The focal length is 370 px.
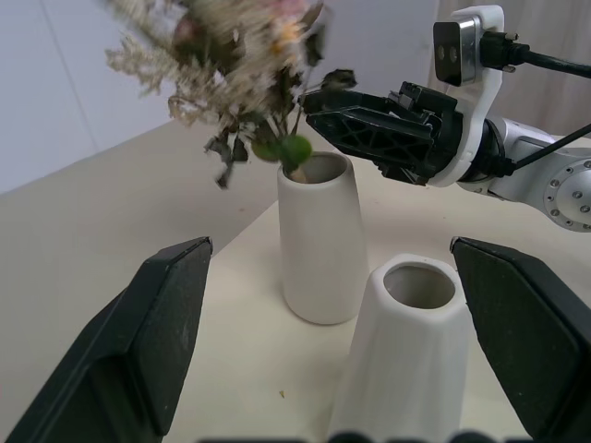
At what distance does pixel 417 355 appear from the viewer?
0.17 m

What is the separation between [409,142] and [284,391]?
0.20 meters

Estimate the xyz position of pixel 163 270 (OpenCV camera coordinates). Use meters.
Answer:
(-0.027, 0.010, 0.073)

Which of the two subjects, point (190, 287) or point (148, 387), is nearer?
point (148, 387)

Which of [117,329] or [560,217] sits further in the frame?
[560,217]

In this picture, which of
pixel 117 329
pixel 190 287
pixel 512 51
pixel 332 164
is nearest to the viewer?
pixel 117 329

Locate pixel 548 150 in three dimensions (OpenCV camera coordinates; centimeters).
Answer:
(18.1, -5.2, 25.9)

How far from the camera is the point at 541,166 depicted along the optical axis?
0.886 ft

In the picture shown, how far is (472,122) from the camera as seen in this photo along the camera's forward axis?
0.24 m

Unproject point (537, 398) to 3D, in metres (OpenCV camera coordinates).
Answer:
(0.046, 0.033, 0.068)

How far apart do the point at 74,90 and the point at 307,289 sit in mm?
566

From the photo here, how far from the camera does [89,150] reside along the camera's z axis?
0.65 metres

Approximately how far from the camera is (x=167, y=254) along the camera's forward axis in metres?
0.08

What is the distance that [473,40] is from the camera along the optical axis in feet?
0.70

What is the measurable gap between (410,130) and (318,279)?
14.0 centimetres

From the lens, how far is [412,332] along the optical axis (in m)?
0.17

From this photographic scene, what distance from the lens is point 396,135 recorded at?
0.739 ft

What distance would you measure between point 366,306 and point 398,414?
0.06 m

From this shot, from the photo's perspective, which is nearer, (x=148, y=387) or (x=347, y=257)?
(x=148, y=387)

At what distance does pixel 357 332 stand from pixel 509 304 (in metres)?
0.12

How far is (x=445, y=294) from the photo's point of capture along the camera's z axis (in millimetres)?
175

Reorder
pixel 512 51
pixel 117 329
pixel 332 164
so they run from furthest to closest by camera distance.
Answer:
pixel 332 164, pixel 512 51, pixel 117 329
